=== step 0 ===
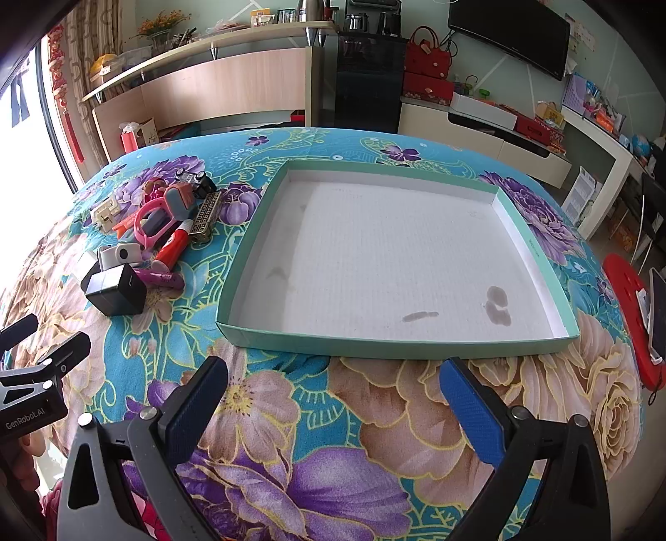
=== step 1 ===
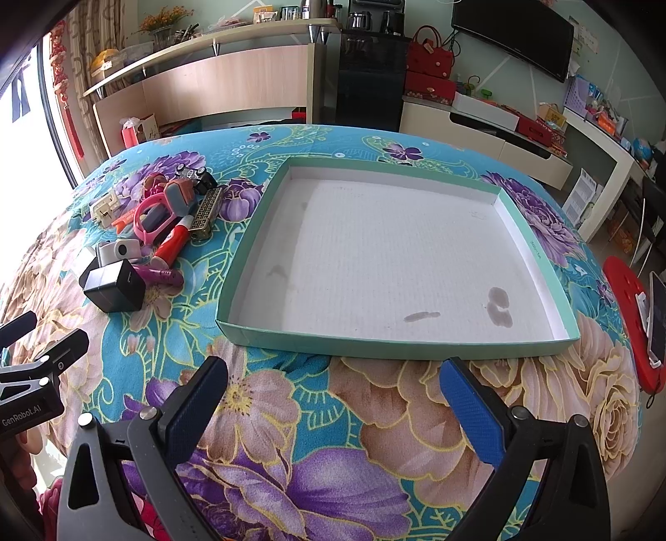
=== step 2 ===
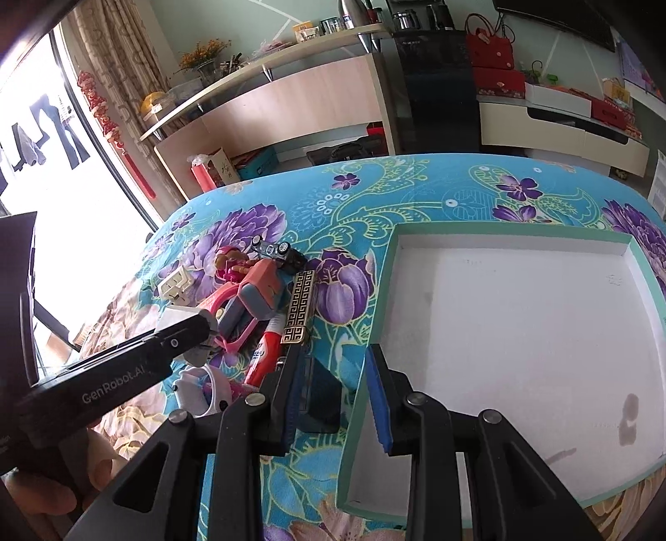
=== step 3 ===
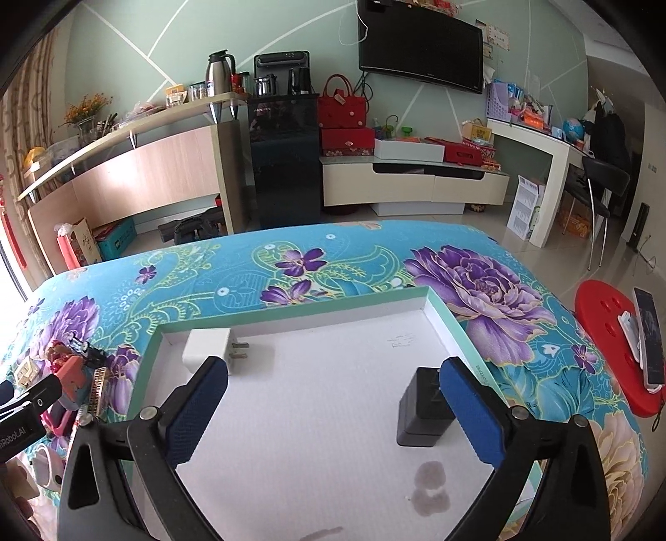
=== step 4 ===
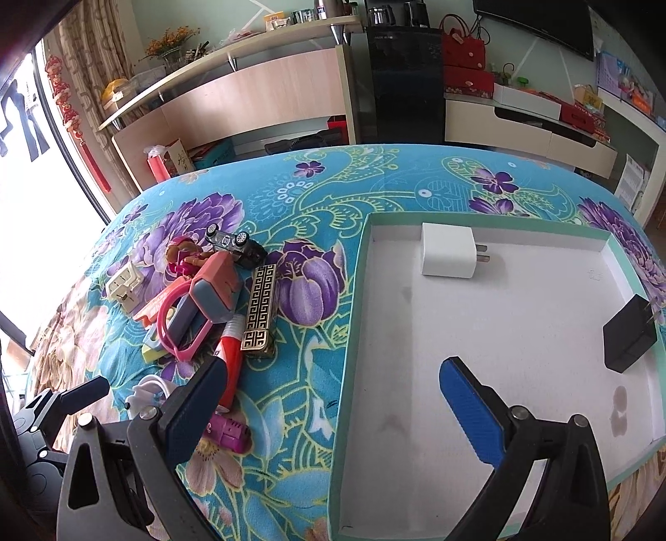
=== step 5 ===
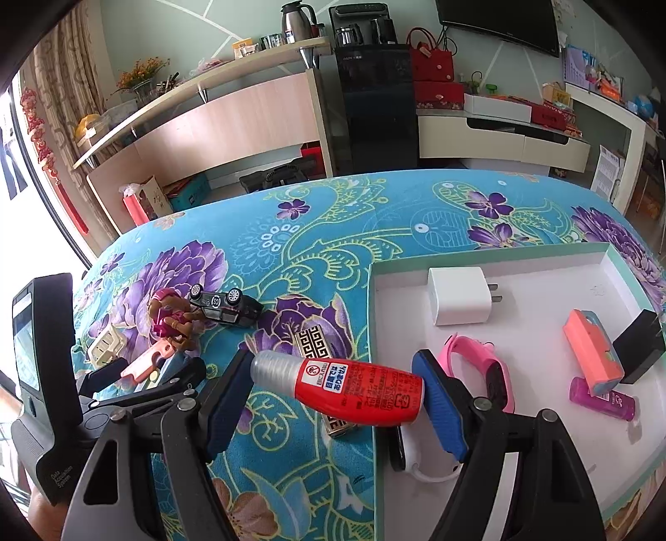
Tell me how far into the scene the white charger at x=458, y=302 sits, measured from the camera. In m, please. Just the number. 0.157
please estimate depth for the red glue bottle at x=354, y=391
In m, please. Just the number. 0.092
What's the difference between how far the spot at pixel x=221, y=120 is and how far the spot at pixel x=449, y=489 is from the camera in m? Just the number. 0.963
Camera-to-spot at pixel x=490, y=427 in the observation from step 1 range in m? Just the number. 0.061
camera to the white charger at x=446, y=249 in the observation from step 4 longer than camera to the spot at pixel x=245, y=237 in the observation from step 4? no
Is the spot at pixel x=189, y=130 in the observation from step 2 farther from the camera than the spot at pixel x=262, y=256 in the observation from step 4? yes
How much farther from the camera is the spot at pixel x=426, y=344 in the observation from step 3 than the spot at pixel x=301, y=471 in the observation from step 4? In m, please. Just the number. 0.108
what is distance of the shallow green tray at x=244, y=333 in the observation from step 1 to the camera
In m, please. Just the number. 0.149
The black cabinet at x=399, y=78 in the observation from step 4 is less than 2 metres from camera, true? yes
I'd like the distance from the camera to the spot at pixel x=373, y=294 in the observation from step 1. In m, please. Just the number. 0.197
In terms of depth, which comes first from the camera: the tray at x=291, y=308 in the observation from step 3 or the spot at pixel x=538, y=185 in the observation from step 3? tray at x=291, y=308 in the observation from step 3
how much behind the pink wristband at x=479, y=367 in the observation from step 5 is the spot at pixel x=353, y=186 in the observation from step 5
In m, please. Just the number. 0.179
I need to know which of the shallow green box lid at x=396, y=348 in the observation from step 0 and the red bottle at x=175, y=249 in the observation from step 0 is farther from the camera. red bottle
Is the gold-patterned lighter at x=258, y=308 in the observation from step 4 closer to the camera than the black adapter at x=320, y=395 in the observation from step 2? no
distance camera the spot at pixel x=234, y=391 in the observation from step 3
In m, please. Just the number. 0.194
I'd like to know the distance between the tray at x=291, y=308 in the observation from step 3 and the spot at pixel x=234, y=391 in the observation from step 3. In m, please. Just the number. 0.094
